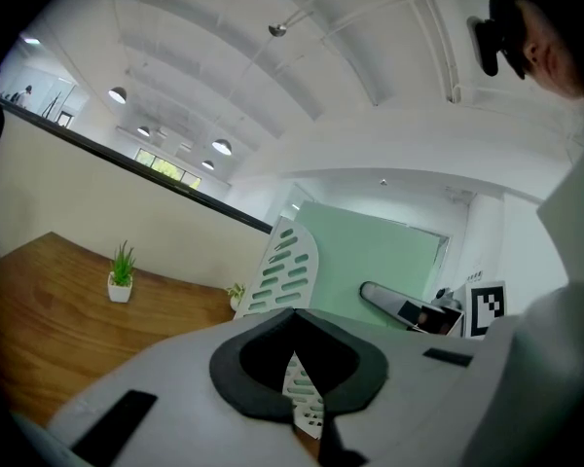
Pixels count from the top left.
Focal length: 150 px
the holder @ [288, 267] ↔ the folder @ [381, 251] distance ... 13.5cm
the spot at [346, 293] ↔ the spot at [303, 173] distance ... 260.6cm
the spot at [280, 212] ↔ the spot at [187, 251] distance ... 306.9cm
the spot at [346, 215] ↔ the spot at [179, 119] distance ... 620.3cm
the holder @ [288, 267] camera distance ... 22.2cm
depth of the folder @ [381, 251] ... 18.0cm
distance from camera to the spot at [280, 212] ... 342.5cm
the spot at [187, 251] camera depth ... 40.6cm
